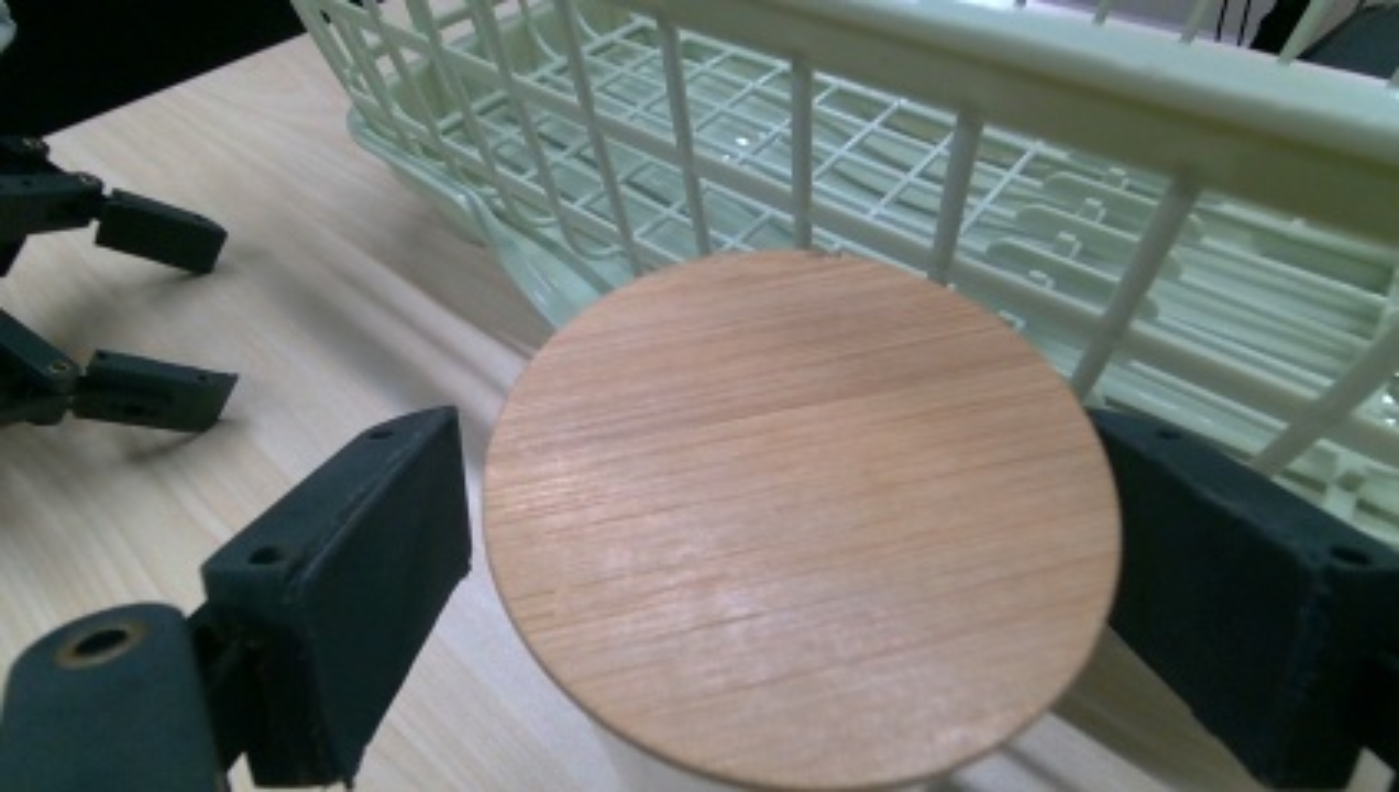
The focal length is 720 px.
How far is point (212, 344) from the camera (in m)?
0.28
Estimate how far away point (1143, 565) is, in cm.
7.9
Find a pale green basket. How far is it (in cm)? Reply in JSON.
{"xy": [1024, 100], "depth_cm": 9.3}
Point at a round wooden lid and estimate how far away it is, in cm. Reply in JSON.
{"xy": [800, 509], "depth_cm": 7.5}
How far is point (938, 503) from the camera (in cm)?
7.4
